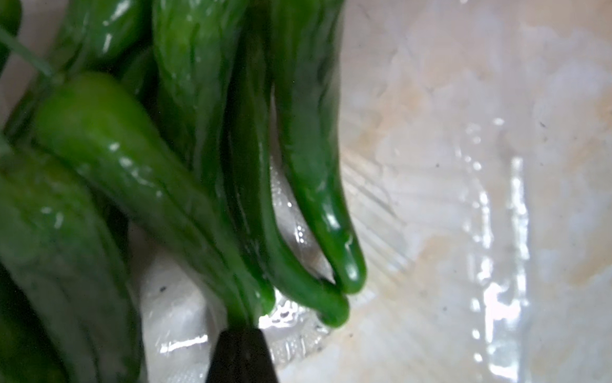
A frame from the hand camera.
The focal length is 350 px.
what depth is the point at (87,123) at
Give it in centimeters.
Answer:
5.7cm.
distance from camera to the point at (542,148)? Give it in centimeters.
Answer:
14.9cm.
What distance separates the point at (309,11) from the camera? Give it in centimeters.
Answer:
6.3cm.
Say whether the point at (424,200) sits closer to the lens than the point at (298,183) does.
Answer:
No.
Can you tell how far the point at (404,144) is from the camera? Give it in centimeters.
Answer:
12.8cm.
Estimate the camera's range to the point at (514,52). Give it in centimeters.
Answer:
13.2cm.
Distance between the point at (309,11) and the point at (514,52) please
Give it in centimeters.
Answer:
9.8cm.
